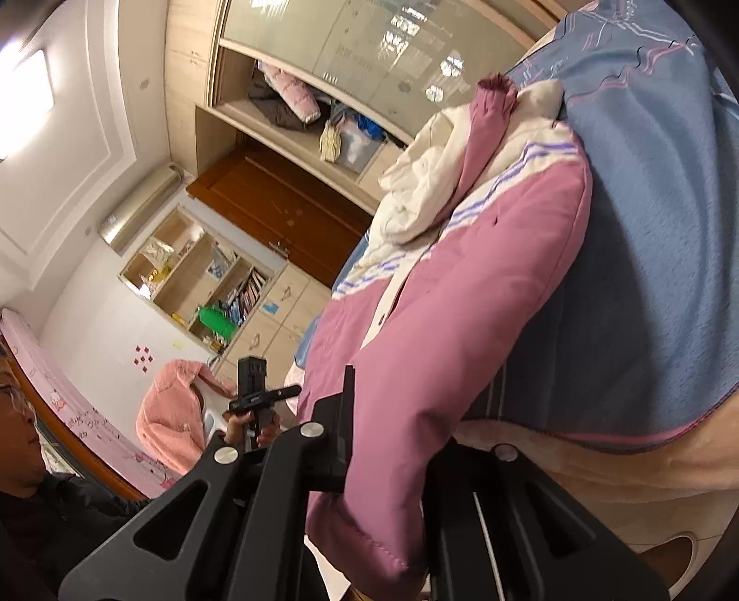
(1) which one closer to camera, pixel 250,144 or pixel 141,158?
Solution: Pixel 141,158.
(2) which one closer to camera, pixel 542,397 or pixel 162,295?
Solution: Pixel 542,397.
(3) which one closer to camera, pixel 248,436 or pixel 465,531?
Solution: Pixel 465,531.
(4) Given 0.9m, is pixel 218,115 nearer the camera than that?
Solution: No.
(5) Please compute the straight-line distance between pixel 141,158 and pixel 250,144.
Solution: 1.16m.
